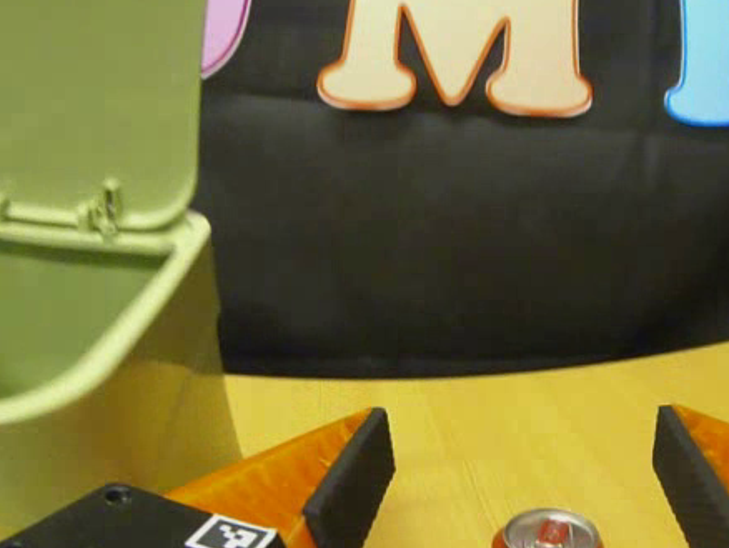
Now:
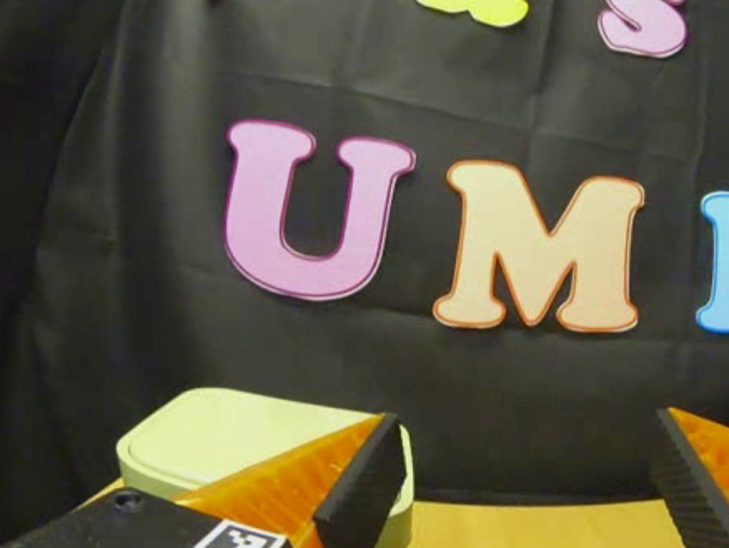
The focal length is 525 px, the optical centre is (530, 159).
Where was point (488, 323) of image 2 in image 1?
[393, 103]
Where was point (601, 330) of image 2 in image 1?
[545, 113]
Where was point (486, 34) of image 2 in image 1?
out of view
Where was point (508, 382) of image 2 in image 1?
[422, 187]
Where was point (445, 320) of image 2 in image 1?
[334, 100]
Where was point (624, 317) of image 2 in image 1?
[575, 96]
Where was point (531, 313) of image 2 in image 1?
[452, 87]
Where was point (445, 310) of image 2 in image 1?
[333, 85]
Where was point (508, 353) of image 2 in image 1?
[421, 147]
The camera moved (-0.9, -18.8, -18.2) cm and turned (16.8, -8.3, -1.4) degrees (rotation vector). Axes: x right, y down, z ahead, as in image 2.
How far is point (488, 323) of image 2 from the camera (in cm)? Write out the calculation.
In image 1: (393, 103)
Lens distortion: too large to triangulate
Depth by eye ≈ 77.8 cm
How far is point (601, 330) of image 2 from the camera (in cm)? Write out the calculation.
In image 1: (545, 113)
Lens distortion: too large to triangulate
Depth by eye ≈ 81.3 cm
